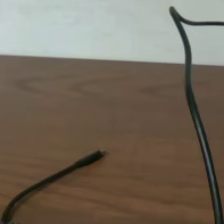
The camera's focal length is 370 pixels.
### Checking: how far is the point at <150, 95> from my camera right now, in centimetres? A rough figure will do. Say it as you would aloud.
Fifty-three centimetres.

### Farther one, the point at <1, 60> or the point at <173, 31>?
The point at <1, 60>.

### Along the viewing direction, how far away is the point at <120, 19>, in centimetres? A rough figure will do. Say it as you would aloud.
Sixty-one centimetres.

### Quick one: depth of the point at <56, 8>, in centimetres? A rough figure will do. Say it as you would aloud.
Sixty-three centimetres.

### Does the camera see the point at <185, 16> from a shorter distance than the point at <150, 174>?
No.

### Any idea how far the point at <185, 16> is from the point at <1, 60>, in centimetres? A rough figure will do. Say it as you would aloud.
Thirty-three centimetres.

